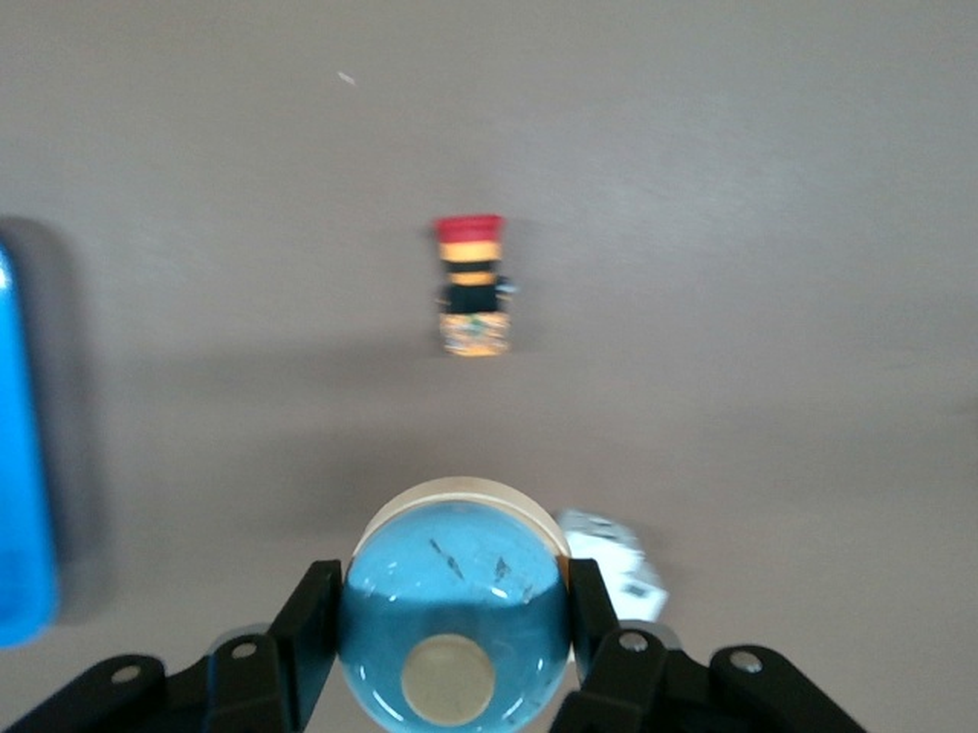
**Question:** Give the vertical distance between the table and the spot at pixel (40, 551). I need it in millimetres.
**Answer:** 31

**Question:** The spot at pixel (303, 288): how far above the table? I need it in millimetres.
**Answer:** 0

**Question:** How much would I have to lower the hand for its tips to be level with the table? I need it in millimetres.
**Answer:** 201

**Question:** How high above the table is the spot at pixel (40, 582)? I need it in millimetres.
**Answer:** 31

